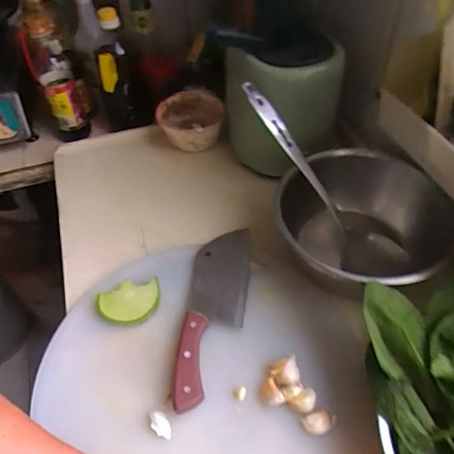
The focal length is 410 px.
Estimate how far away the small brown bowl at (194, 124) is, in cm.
75.9
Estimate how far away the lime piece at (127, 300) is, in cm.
53.8
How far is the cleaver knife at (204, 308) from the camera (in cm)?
52.9
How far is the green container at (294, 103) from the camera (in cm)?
66.1
